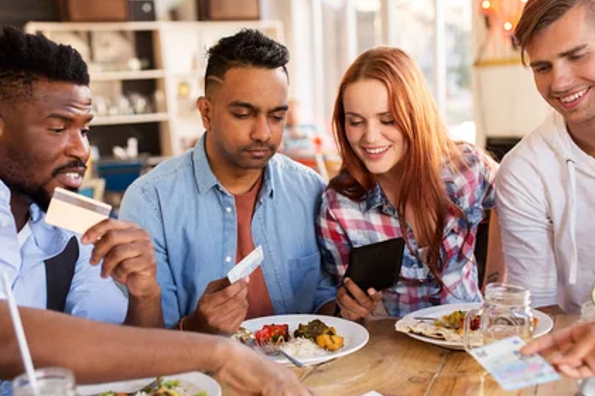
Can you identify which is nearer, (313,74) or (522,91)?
(522,91)

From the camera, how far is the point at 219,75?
2.48m

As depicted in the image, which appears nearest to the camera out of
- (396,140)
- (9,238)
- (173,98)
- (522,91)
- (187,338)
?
(187,338)

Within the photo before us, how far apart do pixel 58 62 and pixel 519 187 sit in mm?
1365

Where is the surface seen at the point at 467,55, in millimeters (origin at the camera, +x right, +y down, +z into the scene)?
(1380, -1155, 6048)

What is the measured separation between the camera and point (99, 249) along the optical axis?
1629mm

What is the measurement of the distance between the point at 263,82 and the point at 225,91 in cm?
13

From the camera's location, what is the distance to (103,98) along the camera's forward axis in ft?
23.0

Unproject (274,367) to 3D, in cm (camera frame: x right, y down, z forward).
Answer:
(-4, 30, 130)

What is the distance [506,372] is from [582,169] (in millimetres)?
1141

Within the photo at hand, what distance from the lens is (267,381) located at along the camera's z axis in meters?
1.27

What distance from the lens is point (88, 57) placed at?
6915 millimetres

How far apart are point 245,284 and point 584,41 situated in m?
1.18

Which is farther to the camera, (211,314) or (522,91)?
(522,91)

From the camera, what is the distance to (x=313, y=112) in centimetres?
811

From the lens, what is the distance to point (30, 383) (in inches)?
43.1

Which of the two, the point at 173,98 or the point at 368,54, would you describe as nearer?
the point at 368,54

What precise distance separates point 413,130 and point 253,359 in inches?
47.8

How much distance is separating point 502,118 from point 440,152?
2864 millimetres

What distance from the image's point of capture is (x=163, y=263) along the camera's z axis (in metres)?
2.43

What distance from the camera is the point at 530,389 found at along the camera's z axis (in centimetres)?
146

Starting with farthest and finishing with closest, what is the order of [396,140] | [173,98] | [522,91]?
[173,98]
[522,91]
[396,140]

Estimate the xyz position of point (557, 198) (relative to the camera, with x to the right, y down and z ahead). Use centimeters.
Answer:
(79, 0, 224)
